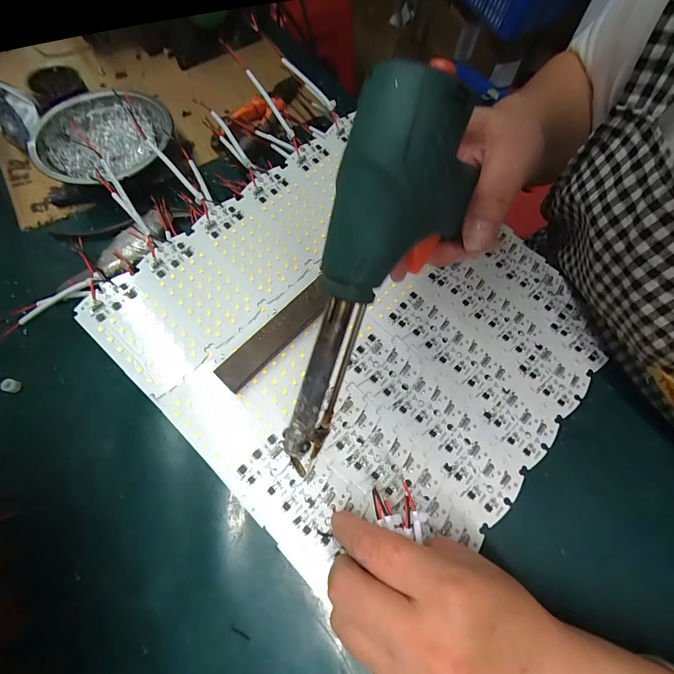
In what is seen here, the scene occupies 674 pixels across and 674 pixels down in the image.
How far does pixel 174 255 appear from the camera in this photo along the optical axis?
10.13 inches

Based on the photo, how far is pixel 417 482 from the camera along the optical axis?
0.234 meters

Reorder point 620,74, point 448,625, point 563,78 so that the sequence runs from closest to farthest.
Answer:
point 448,625 < point 620,74 < point 563,78

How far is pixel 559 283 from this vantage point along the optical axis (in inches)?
11.73

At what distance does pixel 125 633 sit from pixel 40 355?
21.2cm

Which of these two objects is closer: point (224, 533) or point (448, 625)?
point (448, 625)

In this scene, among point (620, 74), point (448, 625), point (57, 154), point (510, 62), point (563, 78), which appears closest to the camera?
point (448, 625)

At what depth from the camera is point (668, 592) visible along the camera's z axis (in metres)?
0.218

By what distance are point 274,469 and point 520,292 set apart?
241 mm

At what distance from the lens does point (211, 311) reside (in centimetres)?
25.1

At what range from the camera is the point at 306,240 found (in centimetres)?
27.8

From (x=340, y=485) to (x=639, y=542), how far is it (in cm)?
20.6

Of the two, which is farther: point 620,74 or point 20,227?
point 20,227

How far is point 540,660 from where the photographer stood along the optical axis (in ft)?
0.499

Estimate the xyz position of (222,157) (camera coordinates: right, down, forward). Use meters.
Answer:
(-0.123, -0.193, 0.368)

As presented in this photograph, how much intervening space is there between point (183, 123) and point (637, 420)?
51.4 centimetres

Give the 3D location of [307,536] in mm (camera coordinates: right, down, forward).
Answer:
(-18, 125, 214)

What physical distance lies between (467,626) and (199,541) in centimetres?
16.7

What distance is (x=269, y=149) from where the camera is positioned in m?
0.341

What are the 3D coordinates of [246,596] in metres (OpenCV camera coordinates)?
(-0.057, 0.163, 0.215)

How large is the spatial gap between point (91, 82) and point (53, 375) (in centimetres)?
37.1

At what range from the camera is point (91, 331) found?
234 mm
